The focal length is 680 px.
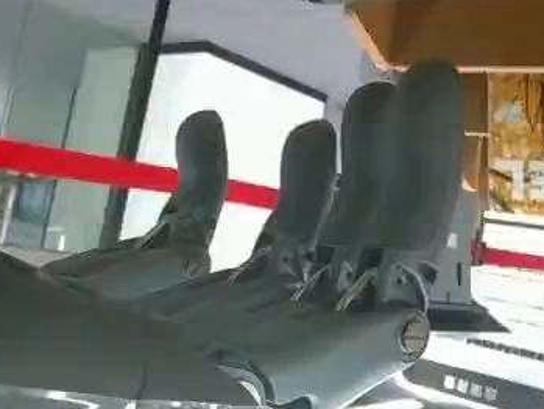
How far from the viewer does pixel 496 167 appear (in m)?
0.17

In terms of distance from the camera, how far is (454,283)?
50.66 inches

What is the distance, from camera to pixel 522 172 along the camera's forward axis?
0.17 meters

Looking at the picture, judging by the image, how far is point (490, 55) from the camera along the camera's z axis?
151 millimetres
